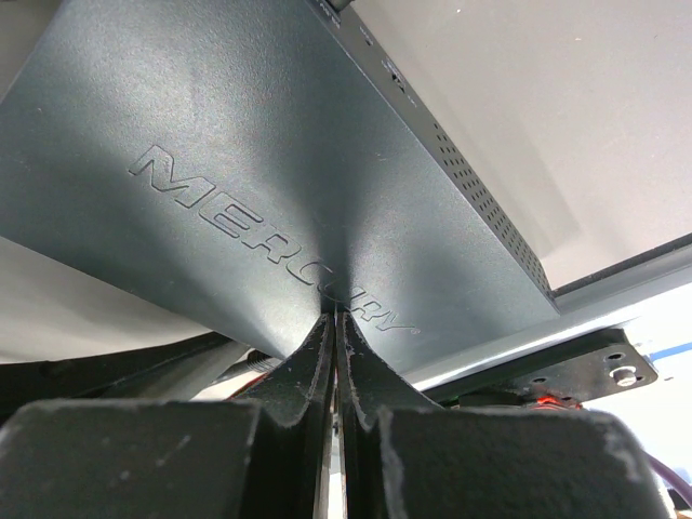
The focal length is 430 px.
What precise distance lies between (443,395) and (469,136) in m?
0.182

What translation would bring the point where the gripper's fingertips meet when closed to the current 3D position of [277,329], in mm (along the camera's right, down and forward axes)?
(-22, 4, 8)

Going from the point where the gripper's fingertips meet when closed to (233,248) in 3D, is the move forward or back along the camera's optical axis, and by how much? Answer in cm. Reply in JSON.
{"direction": "back", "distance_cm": 3.0}

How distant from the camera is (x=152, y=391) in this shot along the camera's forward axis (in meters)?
0.167

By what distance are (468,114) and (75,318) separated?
182 millimetres

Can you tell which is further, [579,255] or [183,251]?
[579,255]

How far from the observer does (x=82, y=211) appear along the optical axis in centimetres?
10.5

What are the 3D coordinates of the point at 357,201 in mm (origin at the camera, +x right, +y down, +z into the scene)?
(3, -15, 106)

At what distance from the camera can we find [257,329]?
0.156 m

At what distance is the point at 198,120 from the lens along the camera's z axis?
8.6cm

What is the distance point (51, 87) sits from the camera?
7.9 centimetres

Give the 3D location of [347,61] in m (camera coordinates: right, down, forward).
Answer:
(0.000, -0.037, 0.077)

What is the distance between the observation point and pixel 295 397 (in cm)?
7.8

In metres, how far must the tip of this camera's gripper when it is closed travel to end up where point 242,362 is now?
0.098

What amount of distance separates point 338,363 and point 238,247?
0.148 ft

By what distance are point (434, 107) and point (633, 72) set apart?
0.162 feet

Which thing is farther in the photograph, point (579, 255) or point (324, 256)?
point (579, 255)

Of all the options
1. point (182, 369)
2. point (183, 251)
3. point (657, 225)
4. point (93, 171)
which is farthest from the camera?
point (182, 369)

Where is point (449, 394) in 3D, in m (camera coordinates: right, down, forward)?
(0.062, 0.079, 0.255)

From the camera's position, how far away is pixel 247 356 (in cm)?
22.4

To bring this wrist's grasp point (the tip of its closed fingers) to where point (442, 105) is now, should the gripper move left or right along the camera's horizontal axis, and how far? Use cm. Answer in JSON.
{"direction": "right", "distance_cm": 2.9}

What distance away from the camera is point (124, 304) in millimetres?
179

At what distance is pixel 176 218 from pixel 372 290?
63mm

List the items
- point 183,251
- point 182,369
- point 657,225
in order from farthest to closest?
point 182,369, point 657,225, point 183,251

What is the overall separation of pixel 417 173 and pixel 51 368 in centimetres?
13.6

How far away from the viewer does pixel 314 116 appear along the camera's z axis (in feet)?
0.283
